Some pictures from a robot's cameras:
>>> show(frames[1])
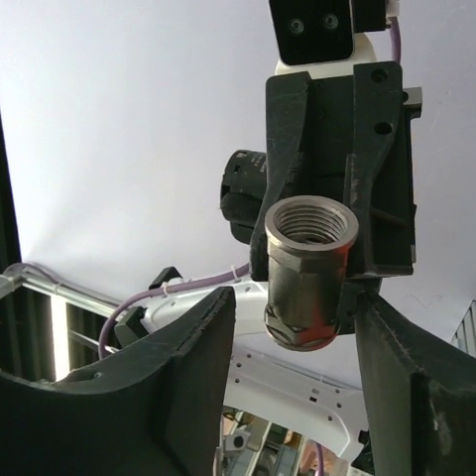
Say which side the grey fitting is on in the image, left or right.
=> Right
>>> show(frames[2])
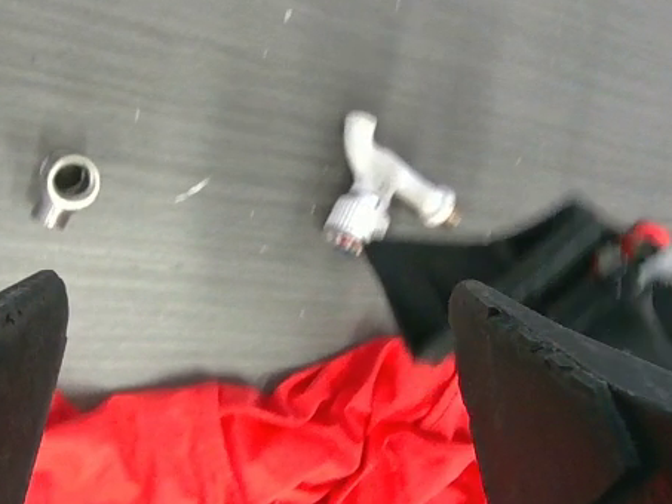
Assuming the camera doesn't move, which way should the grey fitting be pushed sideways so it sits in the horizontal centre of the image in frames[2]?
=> Right
